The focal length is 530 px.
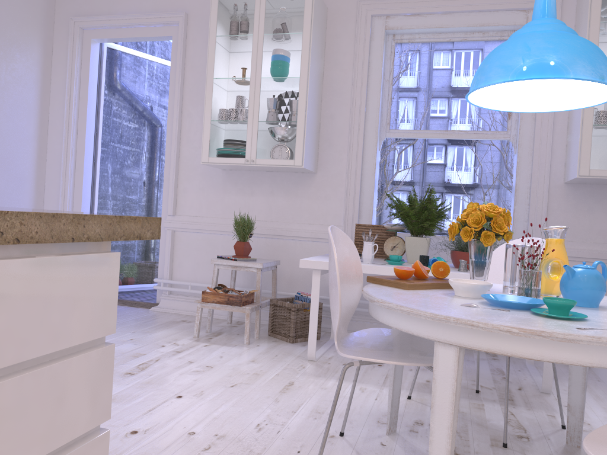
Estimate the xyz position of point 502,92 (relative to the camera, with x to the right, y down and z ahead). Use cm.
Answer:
(90, -61, 238)

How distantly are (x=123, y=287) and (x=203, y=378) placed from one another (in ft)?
9.42

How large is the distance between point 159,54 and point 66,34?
1472 millimetres

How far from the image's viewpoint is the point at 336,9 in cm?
414

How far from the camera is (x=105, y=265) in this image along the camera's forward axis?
90cm

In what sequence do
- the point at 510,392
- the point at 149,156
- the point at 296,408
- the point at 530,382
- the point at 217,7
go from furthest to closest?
the point at 149,156, the point at 217,7, the point at 530,382, the point at 510,392, the point at 296,408

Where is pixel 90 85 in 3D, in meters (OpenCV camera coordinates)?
(-1.96, -1.31, 4.84)

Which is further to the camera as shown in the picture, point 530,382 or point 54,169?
point 54,169

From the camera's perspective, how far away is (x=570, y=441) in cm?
216

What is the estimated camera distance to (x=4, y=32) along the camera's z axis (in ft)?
14.3

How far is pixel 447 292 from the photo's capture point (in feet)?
6.15

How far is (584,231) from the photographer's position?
12.0 feet

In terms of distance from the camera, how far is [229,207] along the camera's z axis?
14.4 feet

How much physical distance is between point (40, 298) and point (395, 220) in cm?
677

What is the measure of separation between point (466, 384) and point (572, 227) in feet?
4.97

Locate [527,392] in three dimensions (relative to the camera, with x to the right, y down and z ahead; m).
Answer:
(1.21, 0.90, 2.85)

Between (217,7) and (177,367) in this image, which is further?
(217,7)

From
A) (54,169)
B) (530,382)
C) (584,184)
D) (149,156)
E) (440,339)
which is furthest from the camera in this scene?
(149,156)

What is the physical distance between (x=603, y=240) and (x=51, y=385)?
3747 millimetres

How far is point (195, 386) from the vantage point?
260 cm

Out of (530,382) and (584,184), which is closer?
(530,382)

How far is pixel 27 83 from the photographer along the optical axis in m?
4.62

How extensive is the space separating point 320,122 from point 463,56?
3.95 feet
